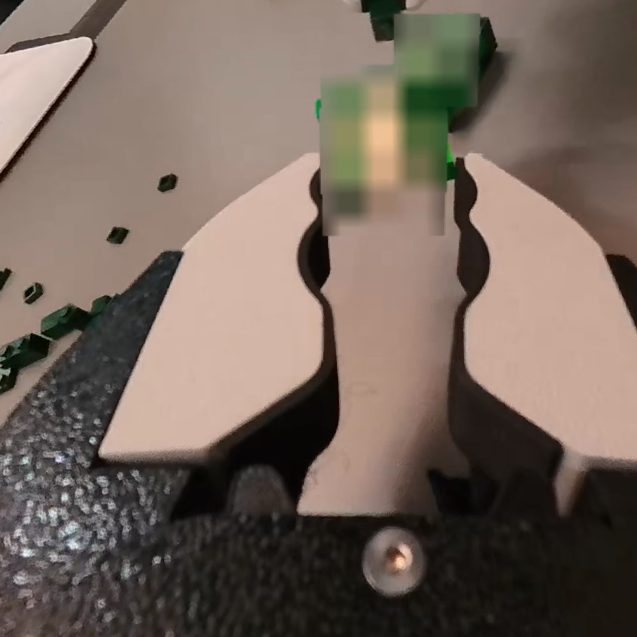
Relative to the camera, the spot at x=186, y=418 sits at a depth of 7.4 cm.
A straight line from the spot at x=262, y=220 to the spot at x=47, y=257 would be 22.4 cm long.
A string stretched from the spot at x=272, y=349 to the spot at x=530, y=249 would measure 4.9 cm.
